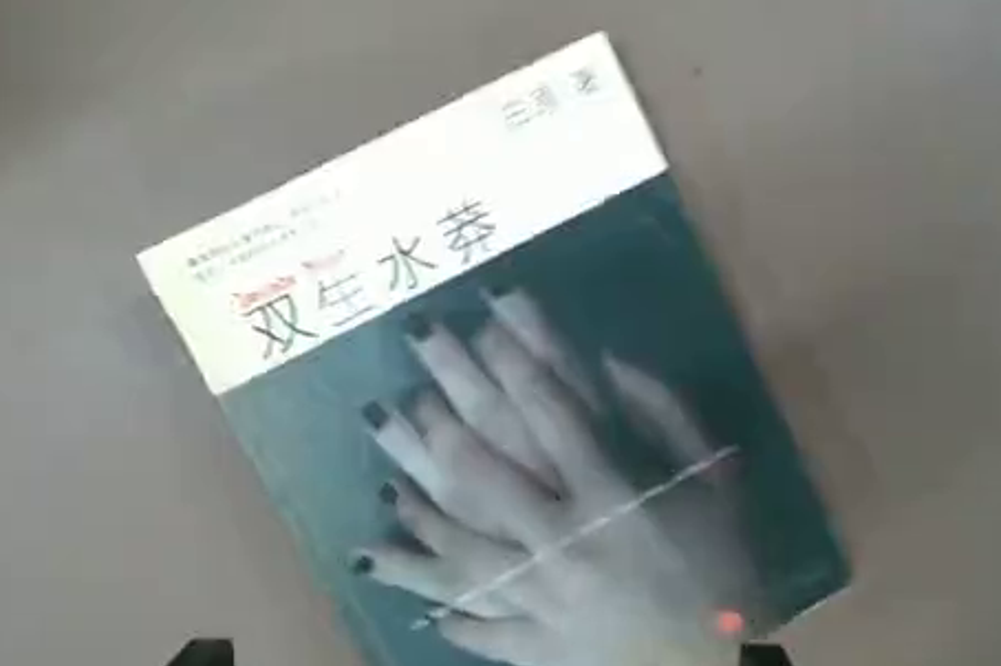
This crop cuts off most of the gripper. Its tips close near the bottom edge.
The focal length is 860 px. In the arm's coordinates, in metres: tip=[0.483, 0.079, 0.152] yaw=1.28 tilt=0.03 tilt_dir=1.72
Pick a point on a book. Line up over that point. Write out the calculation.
Book: at (472, 353)
Spot straight below the gripper: (507, 486)
Gap right in the image ≈ -0.011 m
Gap up in the image ≈ 0.044 m
Image right, in the arm's axes = (cos(yaw), sin(yaw)) = (cos(1.28), sin(1.28)) = (0.287, 0.958)
Image up, in the arm's axes = (-sin(yaw), cos(yaw)) = (-0.958, 0.287)
Move = gap right · image right + gap up · image up = -0.011 · (0.287, 0.958) + 0.044 · (-0.958, 0.287) = (-0.045, 0.002) m
New position = tip + move = (0.483, 0.079) + (-0.045, 0.002) = (0.438, 0.081) m
Distance to move = √((-0.045)² + 0.002²) = 0.045 m
Lined up before moving (within 0.02 m)? 0.045 ≥ 0.02, so no
